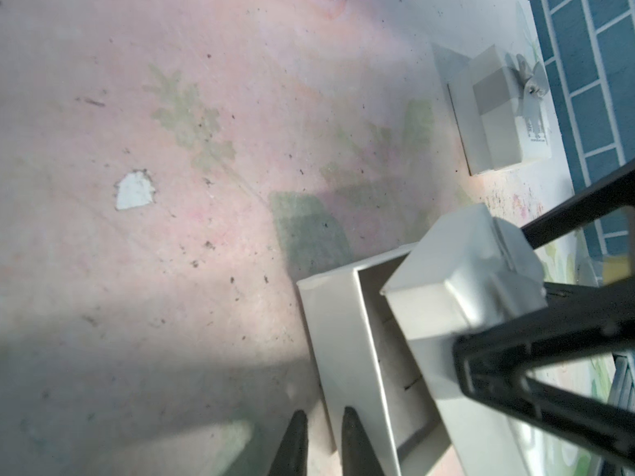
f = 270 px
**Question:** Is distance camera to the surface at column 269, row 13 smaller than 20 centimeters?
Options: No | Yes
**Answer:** Yes

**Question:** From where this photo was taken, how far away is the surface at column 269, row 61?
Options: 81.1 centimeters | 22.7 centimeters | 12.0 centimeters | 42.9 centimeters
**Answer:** 12.0 centimeters

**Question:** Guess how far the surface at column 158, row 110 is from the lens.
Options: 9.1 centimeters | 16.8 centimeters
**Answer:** 9.1 centimeters

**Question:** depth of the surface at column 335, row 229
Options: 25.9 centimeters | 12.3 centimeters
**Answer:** 12.3 centimeters

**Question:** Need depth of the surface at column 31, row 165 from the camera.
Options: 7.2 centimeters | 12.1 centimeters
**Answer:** 7.2 centimeters

